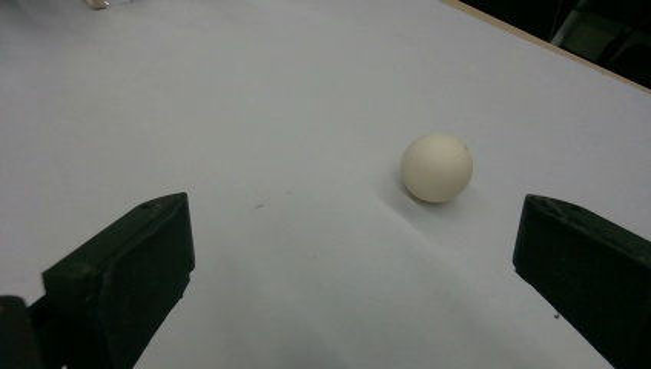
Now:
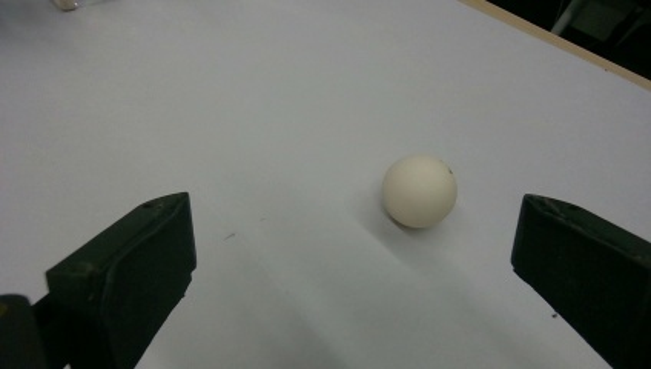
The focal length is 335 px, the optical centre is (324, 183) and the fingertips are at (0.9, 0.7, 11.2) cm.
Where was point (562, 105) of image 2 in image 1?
[564, 103]
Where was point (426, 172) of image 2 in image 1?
[443, 148]
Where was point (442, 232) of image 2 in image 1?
[459, 208]
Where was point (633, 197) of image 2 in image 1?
[634, 187]
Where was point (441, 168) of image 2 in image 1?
[457, 144]
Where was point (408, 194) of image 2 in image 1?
[427, 168]
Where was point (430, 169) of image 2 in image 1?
[447, 145]
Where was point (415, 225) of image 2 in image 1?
[433, 199]
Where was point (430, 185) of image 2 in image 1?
[447, 159]
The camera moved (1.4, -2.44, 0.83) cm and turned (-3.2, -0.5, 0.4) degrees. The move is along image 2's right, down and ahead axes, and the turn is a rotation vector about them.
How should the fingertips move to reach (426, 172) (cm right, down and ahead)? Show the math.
Match in image 1: (443, 148)
Lens distortion: small
Corrected for the turn = (443, 148) rotated by (3.2, 0.5, -0.4) degrees = (447, 128)
Shift in y = 128 − 172 = -44 px
Pixels from centre = 128 − 183 = -55 px
Depth = (focal length × move down − pixels from centre × move ahead) ÷ shift = (335 × (-2.44) − (-55) × 0.83) ÷ (-44) = (-817.4 − (-45.65)) ÷ (-44) = -771.75 ÷ (-44) = 17.5 cm
Right of the camera = (x − centre x) × depth ÷ focal length = (426 − 324) × 17.5 ÷ 335 = 5.3 cm
Down from the camera = (y − centre y) × depth ÷ focal length = (172 − 183) × 17.5 ÷ 335 = -0.6 cm
From the fingertips = (right, down, depth) − fingertips = (5.3, -0.6, 17.5) − (0.9, 0.7, 11.2) = (4.4, -1.3, 6.3) cm
Between the fingers? no
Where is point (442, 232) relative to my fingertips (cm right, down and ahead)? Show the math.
Match in image 1: (459, 208)
Lens distortion: small
Corrected for the turn = (459, 208) rotated by (3.2, 0.5, -0.4) degrees = (462, 188)
Shift in y = 188 − 232 = -44 px
Pixels from centre = 188 − 183 = 5 px
Depth = (focal length × move down − pixels from centre × move ahead) ÷ shift = (335 × (-2.44) − 5 × 0.83) ÷ (-44) = (-817.4 − 4.15) ÷ (-44) = -821.55 ÷ (-44) = 18.7 cm
Right of the camera = (x − centre x) × depth ÷ focal length = (442 − 324) × 18.7 ÷ 335 = 6.6 cm
Down from the camera = (y − centre y) × depth ÷ focal length = (232 − 183) × 18.7 ÷ 335 = 2.7 cm
From the fingertips = (right, down, depth) − fingertips = (6.6, 2.7, 18.7) − (0.9, 0.7, 11.2) = (5.7, 2.0, 7.5) cm
Between the fingers? no
